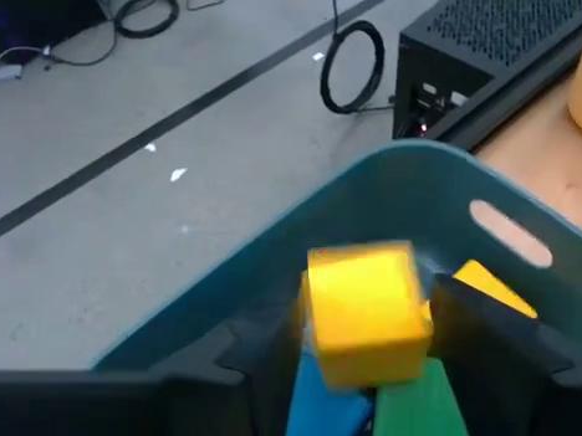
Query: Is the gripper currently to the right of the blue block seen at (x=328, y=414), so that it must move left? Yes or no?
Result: yes
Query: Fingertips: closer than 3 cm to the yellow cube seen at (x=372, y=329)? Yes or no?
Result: yes
